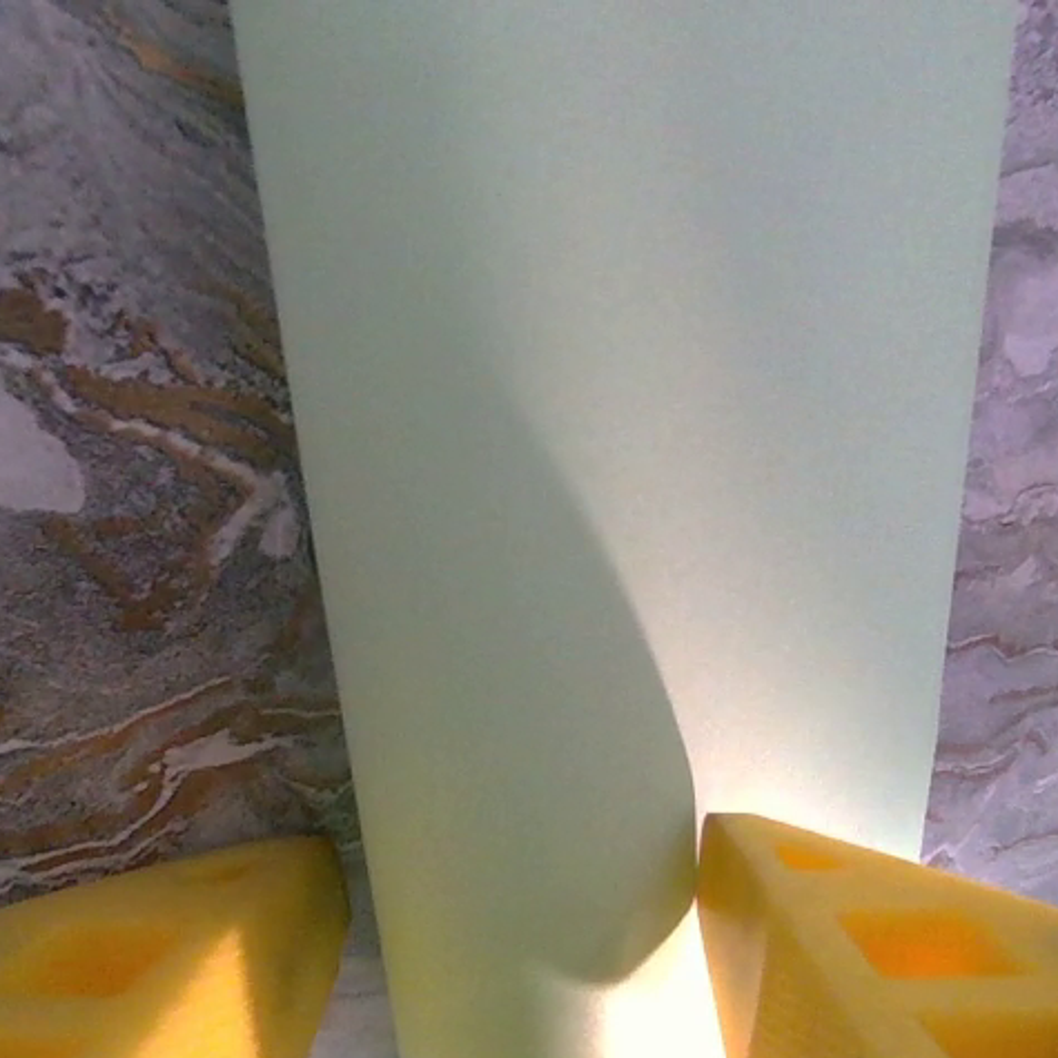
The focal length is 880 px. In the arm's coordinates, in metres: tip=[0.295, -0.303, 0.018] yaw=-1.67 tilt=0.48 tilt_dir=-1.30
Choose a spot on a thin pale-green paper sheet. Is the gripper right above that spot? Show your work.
Thin pale-green paper sheet: at (633, 268)
Spot straight below the gripper: (500, 864)
Offset right in the image: about 0.012 m
Offset up in the image: about 0.060 m
Image right, in the arm's axes = (cos(yaw), sin(yaw)) = (cos(-1.67), sin(-1.67)) = (-0.099, -0.995)
Image up, in the arm's axes = (-sin(yaw), cos(yaw)) = (0.995, -0.099)
Move = offset right * image right + offset up * image up = 0.012 * (-0.099, -0.995) + 0.060 * (0.995, -0.099) = (0.059, -0.018) m
New position = tip + move = (0.295, -0.303) + (0.059, -0.018) = (0.354, -0.321) m
Distance to move = sqrt(0.059^2 + (-0.018)^2) = 0.062 m
Lined up (within 0.02 m)? 0.062 >= 0.02, so no
